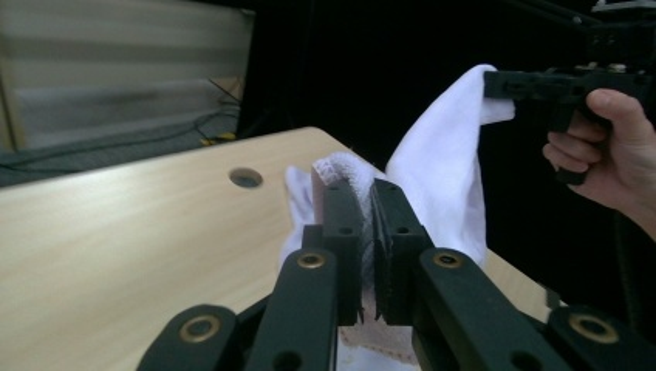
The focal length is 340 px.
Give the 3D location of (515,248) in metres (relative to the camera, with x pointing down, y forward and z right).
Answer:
(0.202, 1.084, 0.609)

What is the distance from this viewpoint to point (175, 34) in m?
1.43

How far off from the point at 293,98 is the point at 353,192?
1399 millimetres

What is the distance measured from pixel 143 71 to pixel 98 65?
0.18 metres

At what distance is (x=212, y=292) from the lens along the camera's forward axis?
329mm

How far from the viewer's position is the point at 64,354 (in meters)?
0.25

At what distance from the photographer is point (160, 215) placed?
1.256 feet

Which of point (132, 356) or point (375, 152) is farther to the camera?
point (375, 152)

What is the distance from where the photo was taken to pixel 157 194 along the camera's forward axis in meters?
0.41

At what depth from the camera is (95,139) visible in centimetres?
140.8

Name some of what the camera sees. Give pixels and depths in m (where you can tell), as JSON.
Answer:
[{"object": "table", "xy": [116, 232], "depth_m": 0.346}, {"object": "towel", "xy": [441, 155]}]

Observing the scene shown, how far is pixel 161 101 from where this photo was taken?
1835 millimetres

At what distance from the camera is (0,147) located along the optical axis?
118.3 cm

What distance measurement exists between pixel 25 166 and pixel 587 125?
1564 mm

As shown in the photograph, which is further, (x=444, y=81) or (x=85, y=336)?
(x=444, y=81)

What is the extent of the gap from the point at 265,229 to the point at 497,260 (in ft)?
1.22

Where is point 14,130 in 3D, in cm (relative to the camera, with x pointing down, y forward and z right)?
(-19.5, 117.9, -110.9)

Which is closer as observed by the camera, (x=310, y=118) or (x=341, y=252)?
(x=341, y=252)
